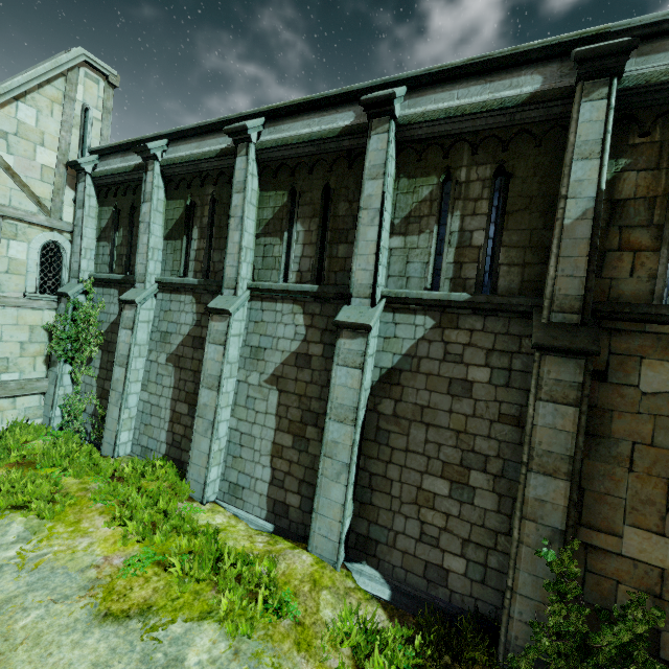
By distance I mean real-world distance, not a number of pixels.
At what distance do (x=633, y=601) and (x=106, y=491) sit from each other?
33.3 ft

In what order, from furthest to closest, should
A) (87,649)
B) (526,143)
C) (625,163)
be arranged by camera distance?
1. (526,143)
2. (625,163)
3. (87,649)

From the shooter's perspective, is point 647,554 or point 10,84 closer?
point 647,554

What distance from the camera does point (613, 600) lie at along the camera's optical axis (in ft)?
16.9

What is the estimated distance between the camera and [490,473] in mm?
6027

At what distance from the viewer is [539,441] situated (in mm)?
5332

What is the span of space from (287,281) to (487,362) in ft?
16.2

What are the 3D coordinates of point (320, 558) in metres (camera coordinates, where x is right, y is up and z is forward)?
(-0.29, -4.54, 6.77)

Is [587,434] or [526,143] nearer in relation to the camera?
[587,434]

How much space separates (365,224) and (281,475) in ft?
19.7

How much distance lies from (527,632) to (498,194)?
9.77 metres

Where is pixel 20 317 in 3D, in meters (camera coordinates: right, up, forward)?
(-10.47, 0.57, 11.15)

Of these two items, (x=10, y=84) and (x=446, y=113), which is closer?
(x=446, y=113)

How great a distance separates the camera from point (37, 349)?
11.7 metres

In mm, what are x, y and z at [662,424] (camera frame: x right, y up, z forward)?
(5017, -1384, 5121)

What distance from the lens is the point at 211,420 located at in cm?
833

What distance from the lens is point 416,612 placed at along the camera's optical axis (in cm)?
604

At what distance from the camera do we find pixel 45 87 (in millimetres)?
11078

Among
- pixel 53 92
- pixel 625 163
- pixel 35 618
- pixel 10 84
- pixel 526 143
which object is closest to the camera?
pixel 35 618

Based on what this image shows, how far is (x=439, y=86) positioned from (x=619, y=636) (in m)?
9.64

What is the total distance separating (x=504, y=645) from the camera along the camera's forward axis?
5.29 meters

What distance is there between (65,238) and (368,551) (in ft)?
45.9

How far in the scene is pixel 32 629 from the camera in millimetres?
4613
